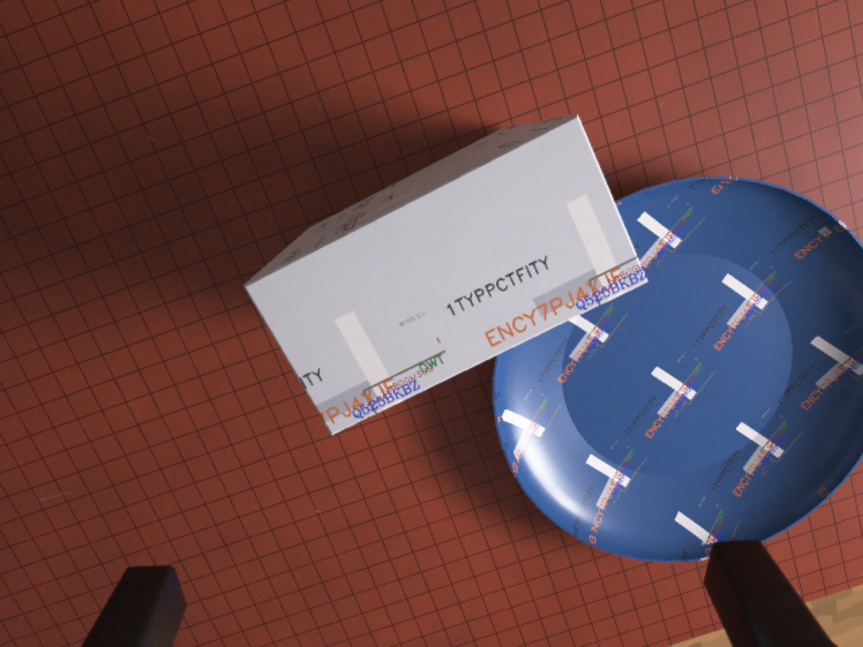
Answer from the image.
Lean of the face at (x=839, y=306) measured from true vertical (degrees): 65
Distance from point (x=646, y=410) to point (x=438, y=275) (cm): 24.7
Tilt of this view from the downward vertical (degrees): 15
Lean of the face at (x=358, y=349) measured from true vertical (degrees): 90
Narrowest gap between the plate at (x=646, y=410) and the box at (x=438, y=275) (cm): 0.4
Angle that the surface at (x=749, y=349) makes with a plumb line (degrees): 90
